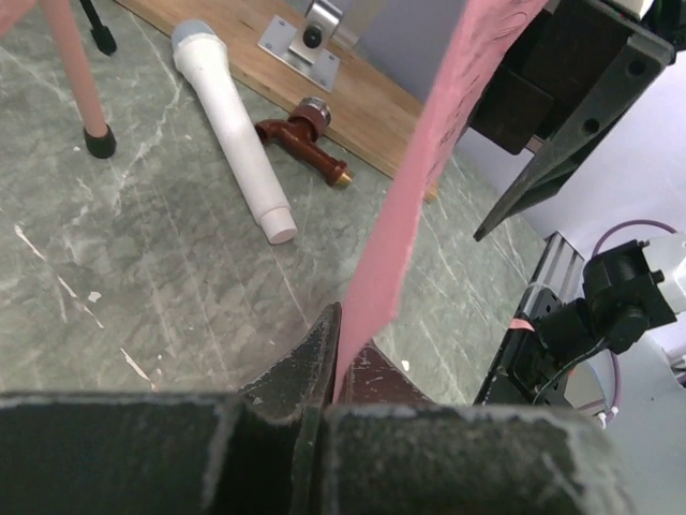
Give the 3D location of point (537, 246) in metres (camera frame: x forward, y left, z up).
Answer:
(0.694, -0.298, 0.017)

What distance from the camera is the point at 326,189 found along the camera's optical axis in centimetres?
47.8

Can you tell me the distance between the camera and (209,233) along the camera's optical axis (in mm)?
364

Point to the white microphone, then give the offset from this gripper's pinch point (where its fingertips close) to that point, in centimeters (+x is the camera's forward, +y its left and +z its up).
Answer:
(232, 129), offset (25.4, 9.6, 12.9)

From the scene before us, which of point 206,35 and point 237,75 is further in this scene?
point 237,75

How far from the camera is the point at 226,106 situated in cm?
41.2

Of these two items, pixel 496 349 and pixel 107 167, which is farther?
pixel 496 349

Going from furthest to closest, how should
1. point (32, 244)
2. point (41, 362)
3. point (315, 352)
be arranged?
point (32, 244) → point (41, 362) → point (315, 352)

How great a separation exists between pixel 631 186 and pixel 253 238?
592 mm

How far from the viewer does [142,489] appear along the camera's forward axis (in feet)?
0.10

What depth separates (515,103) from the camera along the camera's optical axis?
0.28 m

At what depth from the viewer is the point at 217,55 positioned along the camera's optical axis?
0.43 metres

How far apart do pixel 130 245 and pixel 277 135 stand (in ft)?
0.65

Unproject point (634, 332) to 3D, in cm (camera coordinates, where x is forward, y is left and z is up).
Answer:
(43.6, -28.4, -7.3)

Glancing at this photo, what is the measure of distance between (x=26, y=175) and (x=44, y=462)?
0.34 m

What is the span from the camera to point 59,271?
0.933 feet

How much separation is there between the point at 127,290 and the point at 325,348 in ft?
0.79

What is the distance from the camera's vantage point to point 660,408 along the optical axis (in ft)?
2.03
